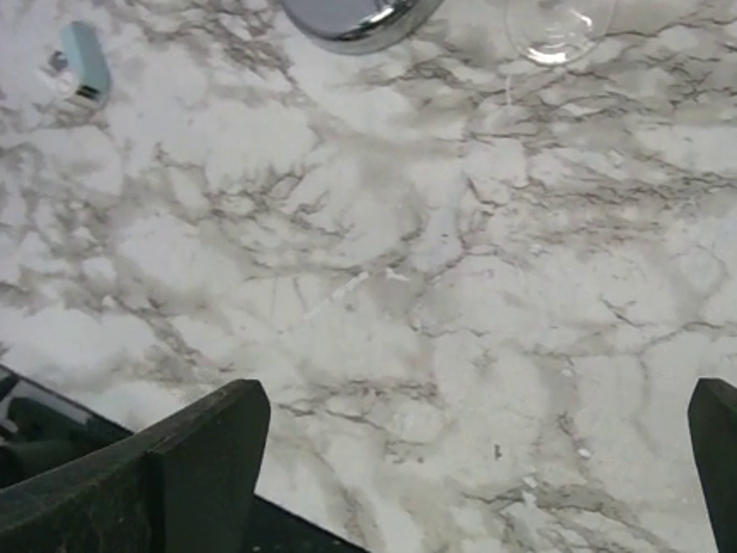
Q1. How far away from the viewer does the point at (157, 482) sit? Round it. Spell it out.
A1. Eleven centimetres

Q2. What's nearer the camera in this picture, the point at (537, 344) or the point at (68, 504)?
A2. The point at (68, 504)

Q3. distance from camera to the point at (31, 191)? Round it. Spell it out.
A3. Seventy centimetres

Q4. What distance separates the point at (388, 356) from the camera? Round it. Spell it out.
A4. Forty-eight centimetres

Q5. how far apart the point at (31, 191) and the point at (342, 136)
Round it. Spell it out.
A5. Thirty-three centimetres

